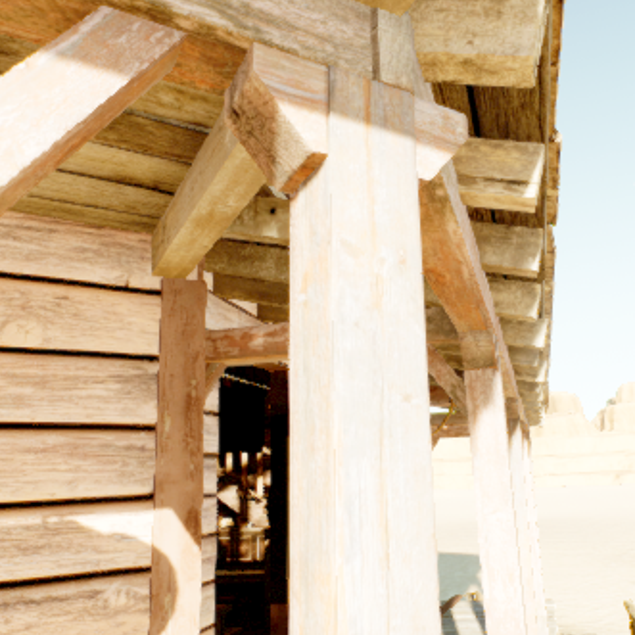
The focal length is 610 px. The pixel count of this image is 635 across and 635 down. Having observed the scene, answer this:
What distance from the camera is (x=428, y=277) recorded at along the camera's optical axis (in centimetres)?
213

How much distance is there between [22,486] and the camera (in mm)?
2228

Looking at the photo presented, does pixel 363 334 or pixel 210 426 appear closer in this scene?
pixel 363 334

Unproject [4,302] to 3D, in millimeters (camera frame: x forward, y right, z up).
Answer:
(2357, -1083, 47)

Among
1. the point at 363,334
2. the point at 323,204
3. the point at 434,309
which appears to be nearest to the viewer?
the point at 363,334

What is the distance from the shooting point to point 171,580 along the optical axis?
2.31m

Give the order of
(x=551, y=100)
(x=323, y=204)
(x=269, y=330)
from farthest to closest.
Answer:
(x=269, y=330) > (x=551, y=100) > (x=323, y=204)

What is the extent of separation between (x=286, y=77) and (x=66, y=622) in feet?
6.50

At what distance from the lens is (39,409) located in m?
2.31

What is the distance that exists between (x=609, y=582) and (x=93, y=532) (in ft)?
44.2

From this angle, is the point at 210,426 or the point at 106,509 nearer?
the point at 106,509

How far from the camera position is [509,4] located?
1175mm

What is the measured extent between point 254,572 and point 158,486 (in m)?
7.07

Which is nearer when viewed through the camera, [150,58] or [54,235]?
[150,58]

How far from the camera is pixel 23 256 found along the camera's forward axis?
95.4 inches

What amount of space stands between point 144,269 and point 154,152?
26.7 inches

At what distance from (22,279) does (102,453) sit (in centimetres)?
70

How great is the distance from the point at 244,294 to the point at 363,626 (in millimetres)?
3610

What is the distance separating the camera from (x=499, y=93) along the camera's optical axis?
1.57 metres

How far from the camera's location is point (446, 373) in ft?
9.96

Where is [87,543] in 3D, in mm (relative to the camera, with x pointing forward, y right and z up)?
(2258, -785, -798)

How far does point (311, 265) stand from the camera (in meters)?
1.05

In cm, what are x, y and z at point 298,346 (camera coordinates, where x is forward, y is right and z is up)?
(107, -3, -5)
